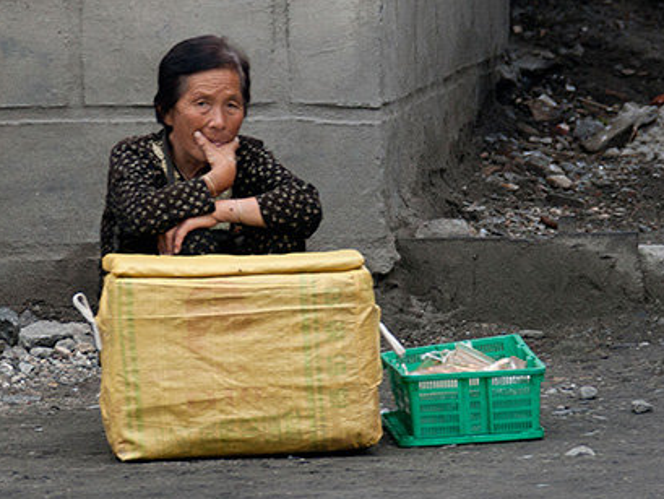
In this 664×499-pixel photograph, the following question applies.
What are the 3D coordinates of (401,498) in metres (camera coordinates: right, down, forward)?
(0.18, 0.63, 9.73)

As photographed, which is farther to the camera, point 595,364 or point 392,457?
point 595,364

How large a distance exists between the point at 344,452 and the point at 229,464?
41 centimetres

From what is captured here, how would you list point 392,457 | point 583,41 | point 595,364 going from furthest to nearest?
point 583,41 → point 595,364 → point 392,457

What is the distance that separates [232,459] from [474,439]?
0.71 metres

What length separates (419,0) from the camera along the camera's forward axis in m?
14.5

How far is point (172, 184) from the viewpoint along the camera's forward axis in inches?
431

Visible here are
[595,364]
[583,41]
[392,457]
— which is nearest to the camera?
[392,457]

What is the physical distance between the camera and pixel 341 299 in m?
10.4

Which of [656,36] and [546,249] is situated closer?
[546,249]

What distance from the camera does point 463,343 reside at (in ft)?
38.1

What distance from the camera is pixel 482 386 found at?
10847 mm

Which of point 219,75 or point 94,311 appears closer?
point 219,75

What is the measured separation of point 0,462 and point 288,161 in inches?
124

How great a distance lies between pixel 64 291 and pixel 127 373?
363 cm

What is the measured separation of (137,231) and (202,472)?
0.79 meters

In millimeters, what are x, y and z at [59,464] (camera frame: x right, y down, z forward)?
(-766, 602, 10710)

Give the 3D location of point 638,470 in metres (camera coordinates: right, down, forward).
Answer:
(0.82, 0.59, 10.17)

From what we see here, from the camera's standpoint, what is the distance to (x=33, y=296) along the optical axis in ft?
46.0

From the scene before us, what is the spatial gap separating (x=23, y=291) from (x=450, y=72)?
2.37m

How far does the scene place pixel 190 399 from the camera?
34.3 ft

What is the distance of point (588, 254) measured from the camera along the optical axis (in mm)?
13787

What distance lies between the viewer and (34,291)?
14.0 metres
